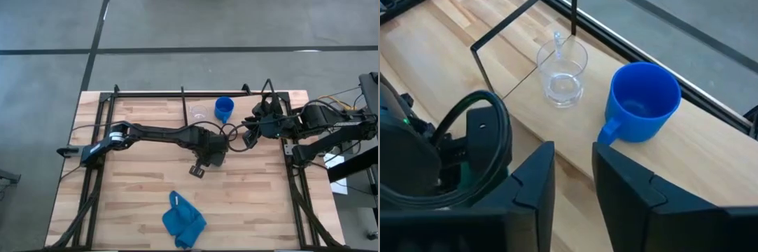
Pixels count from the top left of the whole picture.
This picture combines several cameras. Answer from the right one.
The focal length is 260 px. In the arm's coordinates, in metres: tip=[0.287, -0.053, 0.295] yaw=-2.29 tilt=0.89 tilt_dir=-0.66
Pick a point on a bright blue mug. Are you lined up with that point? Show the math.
Bright blue mug: pixel (644, 101)
Where the gripper would land if lowered straight down: (576, 228)
Gap right in the picture ~ 0.104 m
Gap up in the picture ~ 0.163 m
Picture right, in the arm's axes = (cos(yaw), sin(yaw)) = (cos(-2.29), sin(-2.29)) = (-0.659, -0.752)
Picture up, in the arm's axes = (-sin(yaw), cos(yaw)) = (0.752, -0.659)
Move = gap right * picture right + gap up * picture up = 0.104 * (-0.659, -0.752) + 0.163 * (0.752, -0.659) = (0.054, -0.186) m
Goal = tip + move = (0.287, -0.053) + (0.054, -0.186) = (0.341, -0.239) m
Length of the move = sqrt(0.054**2 + (-0.186)**2) = 0.194 m
Lined up (within 0.02 m)? 0.194 >= 0.02, so no
